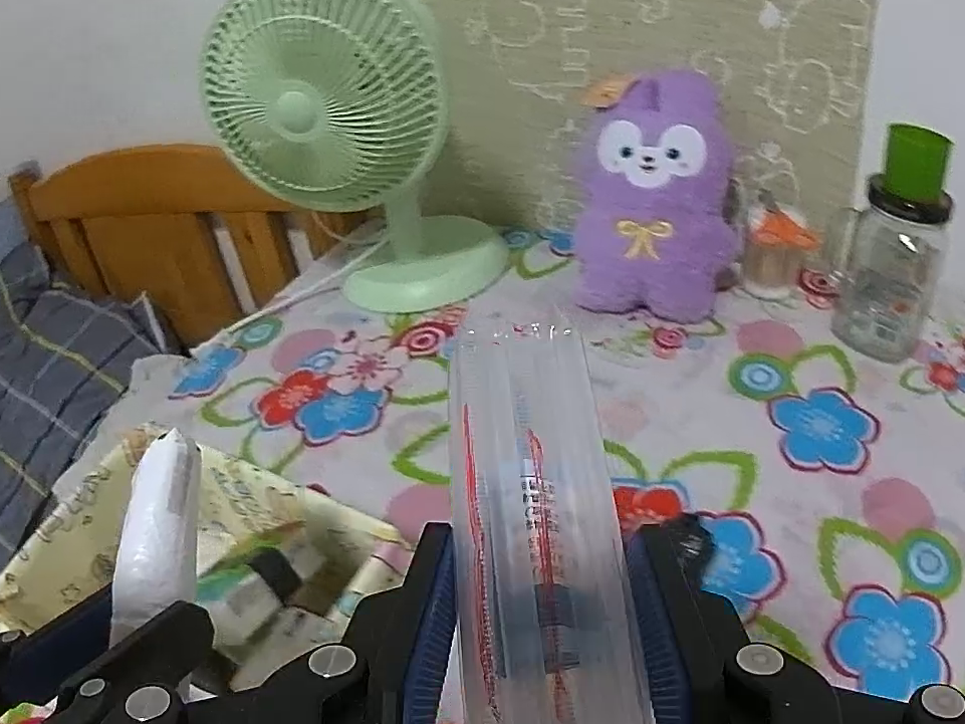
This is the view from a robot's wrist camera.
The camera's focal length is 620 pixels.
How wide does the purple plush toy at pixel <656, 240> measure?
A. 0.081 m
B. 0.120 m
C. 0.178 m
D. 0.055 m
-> B
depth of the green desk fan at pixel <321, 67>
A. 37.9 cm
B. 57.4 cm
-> A
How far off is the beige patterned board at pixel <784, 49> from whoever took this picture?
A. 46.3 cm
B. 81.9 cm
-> A
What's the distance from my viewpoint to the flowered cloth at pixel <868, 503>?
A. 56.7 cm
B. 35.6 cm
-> B
